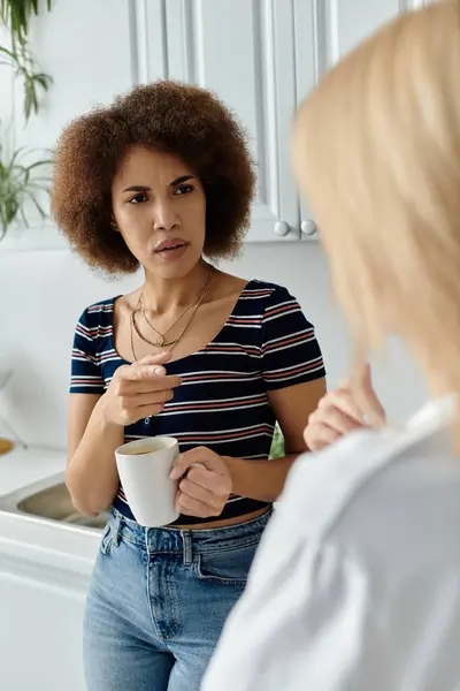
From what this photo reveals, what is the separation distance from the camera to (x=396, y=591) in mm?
351

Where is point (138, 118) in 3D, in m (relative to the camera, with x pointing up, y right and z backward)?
(0.29, -0.12, -0.95)

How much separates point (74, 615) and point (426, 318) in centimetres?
107

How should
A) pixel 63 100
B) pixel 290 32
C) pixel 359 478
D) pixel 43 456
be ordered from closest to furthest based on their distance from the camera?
1. pixel 359 478
2. pixel 290 32
3. pixel 63 100
4. pixel 43 456

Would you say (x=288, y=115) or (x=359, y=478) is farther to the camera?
(x=288, y=115)

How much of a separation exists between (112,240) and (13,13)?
2.81 ft

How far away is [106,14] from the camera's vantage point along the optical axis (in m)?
1.50

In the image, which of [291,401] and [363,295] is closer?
[363,295]

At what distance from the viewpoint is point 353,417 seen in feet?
2.17

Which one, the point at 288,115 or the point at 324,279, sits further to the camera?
the point at 324,279

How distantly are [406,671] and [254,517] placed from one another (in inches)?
22.7

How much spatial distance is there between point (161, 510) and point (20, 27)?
1282mm

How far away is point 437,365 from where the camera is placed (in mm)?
381

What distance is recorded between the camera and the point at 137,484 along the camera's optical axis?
2.54 ft

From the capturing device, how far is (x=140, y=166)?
37.1 inches

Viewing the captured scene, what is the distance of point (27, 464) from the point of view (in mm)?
1852

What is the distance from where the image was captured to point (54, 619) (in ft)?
4.21

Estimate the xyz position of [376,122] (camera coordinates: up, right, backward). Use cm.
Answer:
(11, 7, -37)

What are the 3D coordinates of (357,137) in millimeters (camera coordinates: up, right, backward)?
(107, 65, -377)

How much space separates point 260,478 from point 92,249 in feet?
1.40

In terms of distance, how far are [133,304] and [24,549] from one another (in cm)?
51

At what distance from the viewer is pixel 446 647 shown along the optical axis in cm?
35

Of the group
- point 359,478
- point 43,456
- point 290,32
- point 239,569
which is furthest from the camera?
point 43,456
